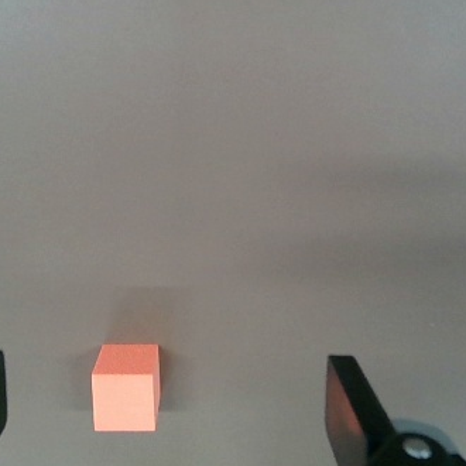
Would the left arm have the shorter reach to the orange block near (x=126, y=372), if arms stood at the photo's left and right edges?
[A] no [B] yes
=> B
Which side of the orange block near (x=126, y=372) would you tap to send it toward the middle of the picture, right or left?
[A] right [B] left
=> B
